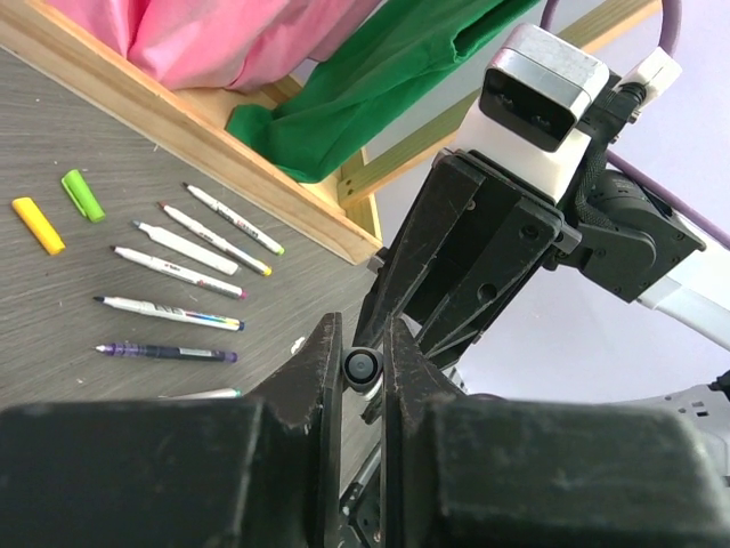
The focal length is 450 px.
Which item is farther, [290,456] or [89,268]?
[89,268]

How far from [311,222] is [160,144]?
0.197 metres

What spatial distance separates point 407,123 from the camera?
707mm

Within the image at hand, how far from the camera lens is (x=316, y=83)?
0.618 meters

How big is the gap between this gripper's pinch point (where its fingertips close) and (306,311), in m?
0.383

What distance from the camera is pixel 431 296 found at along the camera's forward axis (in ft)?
0.766

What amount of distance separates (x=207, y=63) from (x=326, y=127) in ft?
0.454

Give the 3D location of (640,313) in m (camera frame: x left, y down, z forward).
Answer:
(-0.413, 0.056, 0.665)

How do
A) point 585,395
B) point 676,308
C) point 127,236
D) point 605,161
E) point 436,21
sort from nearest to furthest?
point 605,161, point 676,308, point 127,236, point 436,21, point 585,395

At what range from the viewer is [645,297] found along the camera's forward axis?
293 millimetres

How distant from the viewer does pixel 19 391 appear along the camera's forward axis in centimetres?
26.6

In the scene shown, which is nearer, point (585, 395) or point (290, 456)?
point (290, 456)

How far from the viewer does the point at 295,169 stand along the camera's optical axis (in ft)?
1.748

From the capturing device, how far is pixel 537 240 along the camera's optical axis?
0.196 m

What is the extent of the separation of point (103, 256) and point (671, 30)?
380 mm

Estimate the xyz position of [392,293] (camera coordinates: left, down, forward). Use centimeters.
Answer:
(-1.3, 0.8, 21.1)

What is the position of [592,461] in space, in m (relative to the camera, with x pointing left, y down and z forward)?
(-0.016, 0.013, 0.032)

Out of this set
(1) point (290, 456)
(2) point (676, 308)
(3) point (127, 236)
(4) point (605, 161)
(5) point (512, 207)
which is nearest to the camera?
(1) point (290, 456)

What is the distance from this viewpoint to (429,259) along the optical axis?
210 mm

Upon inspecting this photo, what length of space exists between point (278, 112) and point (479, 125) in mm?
458

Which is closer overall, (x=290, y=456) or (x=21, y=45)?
(x=290, y=456)

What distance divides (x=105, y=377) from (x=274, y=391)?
0.282 m

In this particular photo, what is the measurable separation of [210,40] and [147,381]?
0.328 metres

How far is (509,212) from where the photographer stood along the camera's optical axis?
197 mm

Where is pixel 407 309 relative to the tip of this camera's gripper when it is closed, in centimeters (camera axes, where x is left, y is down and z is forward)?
(-2.5, 0.1, 8.7)

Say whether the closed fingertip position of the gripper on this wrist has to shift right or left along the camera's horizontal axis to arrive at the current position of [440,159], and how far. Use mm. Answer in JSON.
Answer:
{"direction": "right", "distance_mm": 37}

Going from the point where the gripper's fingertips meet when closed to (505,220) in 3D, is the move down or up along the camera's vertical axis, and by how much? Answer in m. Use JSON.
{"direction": "up", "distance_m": 0.041}
